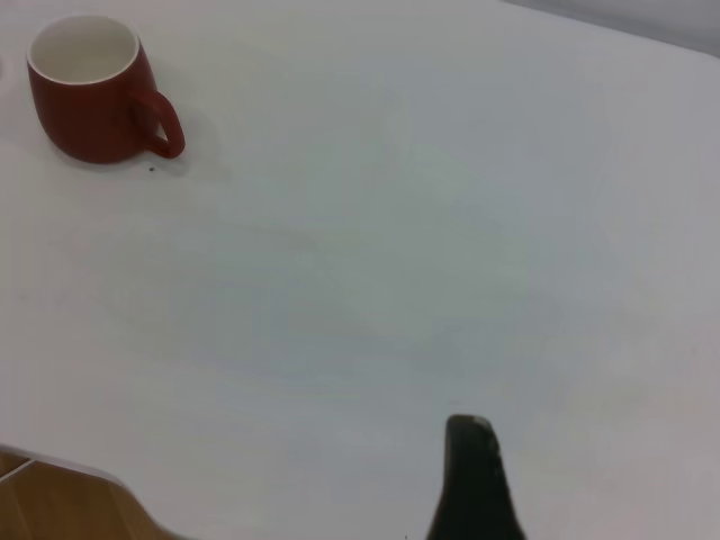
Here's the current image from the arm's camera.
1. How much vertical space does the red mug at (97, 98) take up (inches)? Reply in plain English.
It stands 3.4 inches high.
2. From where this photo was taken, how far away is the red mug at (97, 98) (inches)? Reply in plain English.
It's roughly 20.0 inches from the lens.
